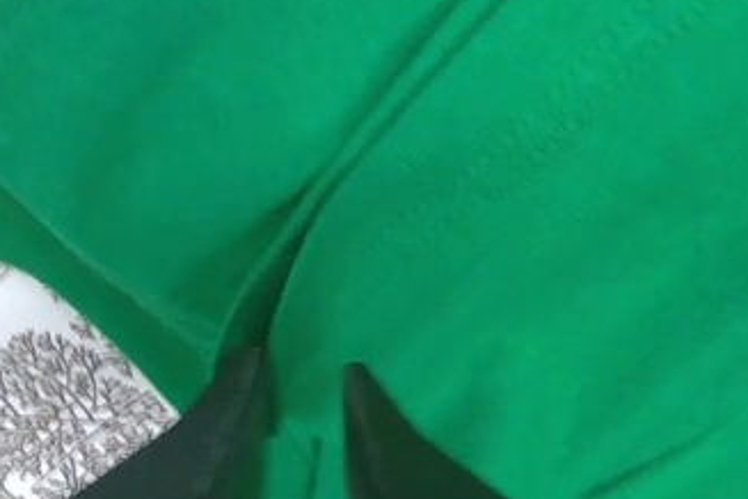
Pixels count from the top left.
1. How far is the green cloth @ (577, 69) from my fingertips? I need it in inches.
2.6
